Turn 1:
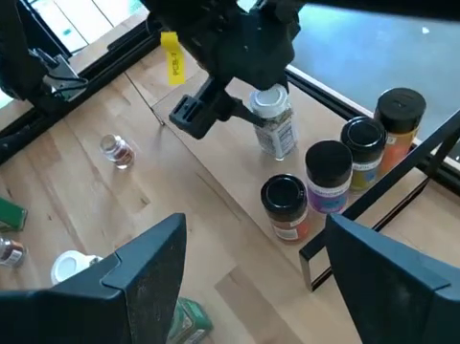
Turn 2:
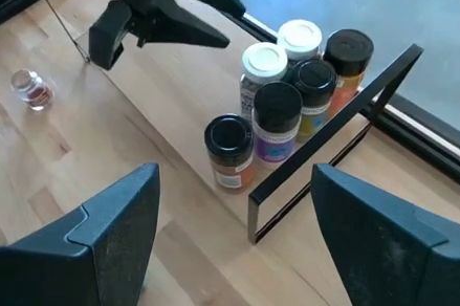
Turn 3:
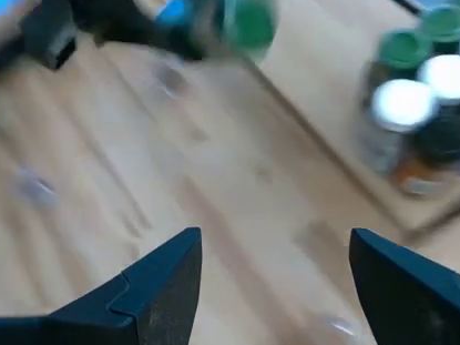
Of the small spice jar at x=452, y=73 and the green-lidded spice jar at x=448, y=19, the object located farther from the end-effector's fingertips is the green-lidded spice jar.
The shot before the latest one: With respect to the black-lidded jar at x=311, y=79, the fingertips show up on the left side of the frame.
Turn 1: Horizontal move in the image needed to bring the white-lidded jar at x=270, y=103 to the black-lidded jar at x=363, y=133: right.
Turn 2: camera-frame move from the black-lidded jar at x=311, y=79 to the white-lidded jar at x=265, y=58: 4.1 cm to the left, 2.3 cm up and 1.7 cm forward
